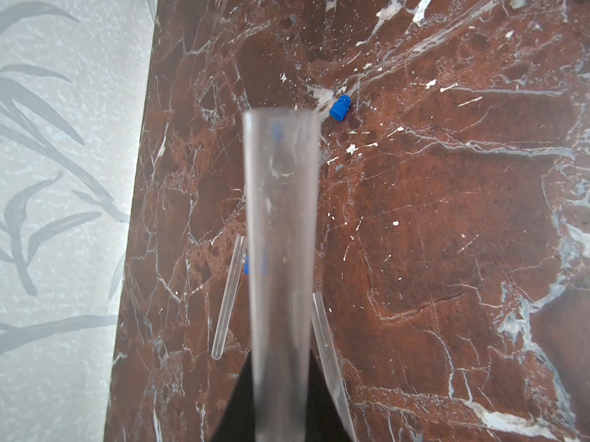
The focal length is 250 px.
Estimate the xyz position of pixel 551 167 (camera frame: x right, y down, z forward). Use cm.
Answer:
(17.0, -3.4, 17.5)

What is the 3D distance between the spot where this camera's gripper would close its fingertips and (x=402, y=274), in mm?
152

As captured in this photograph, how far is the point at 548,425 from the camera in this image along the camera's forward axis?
160 millimetres

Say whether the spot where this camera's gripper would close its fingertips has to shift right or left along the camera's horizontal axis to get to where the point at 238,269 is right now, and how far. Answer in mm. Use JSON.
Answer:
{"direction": "left", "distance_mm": 68}

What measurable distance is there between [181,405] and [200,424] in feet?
0.147

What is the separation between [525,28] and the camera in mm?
192

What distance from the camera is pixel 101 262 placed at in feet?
1.634

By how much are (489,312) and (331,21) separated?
31.2 cm

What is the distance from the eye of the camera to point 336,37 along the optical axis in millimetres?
284

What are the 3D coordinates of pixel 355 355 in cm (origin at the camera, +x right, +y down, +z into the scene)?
(5.3, 11.2, 22.6)

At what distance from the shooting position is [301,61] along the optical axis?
307mm

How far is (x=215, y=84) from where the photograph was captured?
402 millimetres

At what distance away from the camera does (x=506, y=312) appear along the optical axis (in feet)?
0.581

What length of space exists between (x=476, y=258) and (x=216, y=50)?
18.05 inches

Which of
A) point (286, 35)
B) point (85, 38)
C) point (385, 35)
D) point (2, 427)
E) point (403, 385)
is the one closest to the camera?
point (403, 385)

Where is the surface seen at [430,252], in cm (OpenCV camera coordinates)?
(10.8, 2.4, 20.5)

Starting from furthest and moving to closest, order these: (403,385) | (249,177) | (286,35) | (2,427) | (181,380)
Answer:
(2,427), (181,380), (286,35), (403,385), (249,177)

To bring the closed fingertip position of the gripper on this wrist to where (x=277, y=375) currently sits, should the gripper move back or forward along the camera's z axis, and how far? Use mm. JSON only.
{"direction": "back", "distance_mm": 26}

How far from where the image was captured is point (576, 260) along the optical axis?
6.43 inches

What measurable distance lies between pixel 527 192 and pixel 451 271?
2.75 inches

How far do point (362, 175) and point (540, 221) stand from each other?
128 millimetres

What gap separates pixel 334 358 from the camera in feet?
0.765

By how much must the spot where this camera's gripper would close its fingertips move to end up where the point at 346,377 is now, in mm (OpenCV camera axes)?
(50, 82, 132)

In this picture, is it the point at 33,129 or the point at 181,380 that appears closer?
the point at 181,380

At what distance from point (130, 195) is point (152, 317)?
0.933 ft

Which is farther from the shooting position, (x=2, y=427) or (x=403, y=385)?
(x=2, y=427)

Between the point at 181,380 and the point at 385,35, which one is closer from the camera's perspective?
the point at 385,35
